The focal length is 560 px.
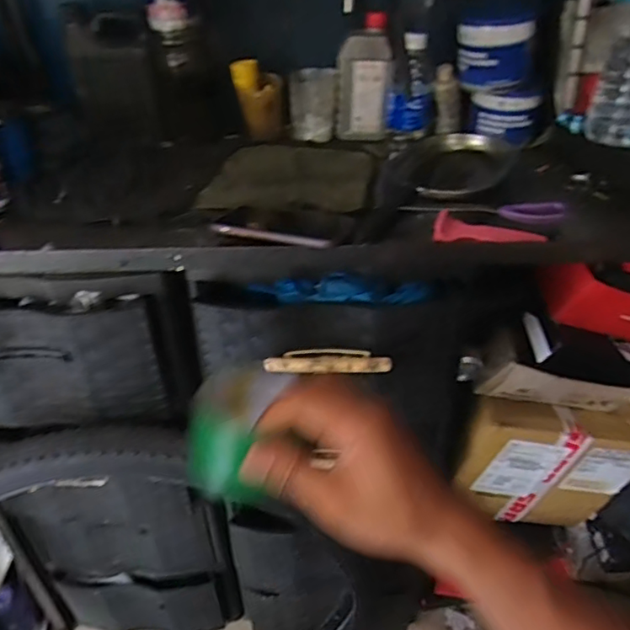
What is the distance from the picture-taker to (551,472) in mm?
897

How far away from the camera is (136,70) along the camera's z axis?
0.813 metres

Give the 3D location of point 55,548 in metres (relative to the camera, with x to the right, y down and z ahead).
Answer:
(-0.447, 0.402, 0.965)

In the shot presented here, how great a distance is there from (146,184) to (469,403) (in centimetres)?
56.0

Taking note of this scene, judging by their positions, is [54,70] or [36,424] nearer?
[36,424]

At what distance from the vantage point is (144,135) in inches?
33.13

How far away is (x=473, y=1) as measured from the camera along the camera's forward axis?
0.802 meters

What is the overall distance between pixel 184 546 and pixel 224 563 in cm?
10.6

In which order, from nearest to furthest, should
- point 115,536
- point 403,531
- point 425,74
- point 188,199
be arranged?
point 403,531 → point 188,199 → point 425,74 → point 115,536

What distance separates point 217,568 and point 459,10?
0.984 m

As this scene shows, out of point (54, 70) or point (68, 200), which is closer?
point (68, 200)

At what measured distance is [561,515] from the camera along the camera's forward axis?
1017mm

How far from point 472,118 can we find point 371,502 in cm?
70.1

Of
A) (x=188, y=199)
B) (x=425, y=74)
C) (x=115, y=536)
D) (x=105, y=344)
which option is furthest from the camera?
(x=115, y=536)

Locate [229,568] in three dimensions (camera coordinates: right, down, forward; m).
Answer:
(-0.155, 0.459, 1.017)

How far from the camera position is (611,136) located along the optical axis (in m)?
0.727

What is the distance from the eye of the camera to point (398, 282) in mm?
627

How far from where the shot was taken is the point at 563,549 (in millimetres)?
1086

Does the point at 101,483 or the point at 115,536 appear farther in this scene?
the point at 115,536

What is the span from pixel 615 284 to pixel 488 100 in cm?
31.8

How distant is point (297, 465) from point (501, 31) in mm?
678

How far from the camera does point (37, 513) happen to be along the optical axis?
2.815 ft

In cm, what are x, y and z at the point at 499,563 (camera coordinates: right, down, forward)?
(11.2, 15.1, 34.1)
